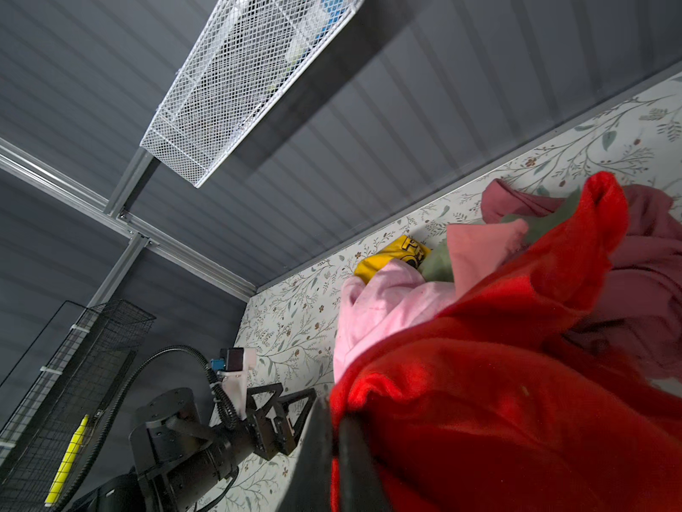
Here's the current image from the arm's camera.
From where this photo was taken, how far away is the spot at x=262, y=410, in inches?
16.0 inches.
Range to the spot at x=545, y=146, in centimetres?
46.5 centimetres.
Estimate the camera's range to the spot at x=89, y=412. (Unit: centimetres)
54.6 centimetres.
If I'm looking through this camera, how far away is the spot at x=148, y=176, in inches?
27.0 inches.
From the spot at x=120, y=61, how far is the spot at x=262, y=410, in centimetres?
59.1 centimetres.
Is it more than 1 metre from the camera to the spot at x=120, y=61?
No.
